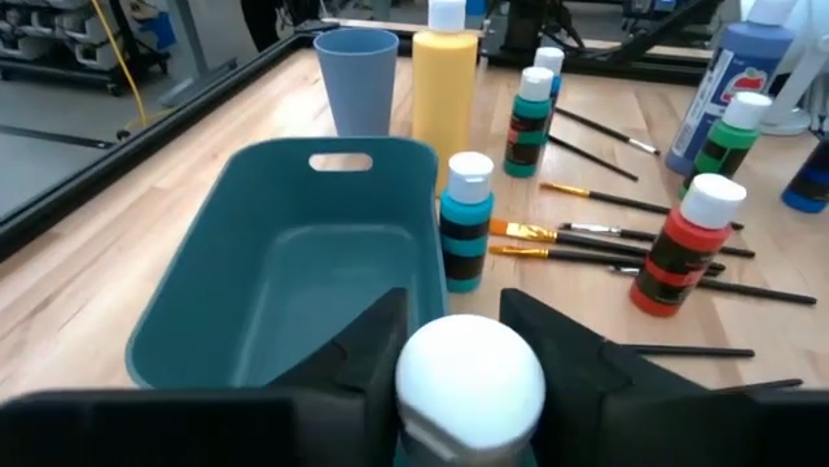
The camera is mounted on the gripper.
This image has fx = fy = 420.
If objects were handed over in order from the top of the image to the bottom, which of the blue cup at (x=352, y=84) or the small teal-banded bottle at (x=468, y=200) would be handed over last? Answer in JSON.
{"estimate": "the small teal-banded bottle"}

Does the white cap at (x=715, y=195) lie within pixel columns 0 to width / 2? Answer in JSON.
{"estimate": "no"}

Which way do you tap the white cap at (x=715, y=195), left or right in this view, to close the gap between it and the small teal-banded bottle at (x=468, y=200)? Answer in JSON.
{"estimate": "left"}

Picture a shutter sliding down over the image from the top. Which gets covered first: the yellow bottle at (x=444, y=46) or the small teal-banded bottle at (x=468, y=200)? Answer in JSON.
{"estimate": "the yellow bottle"}

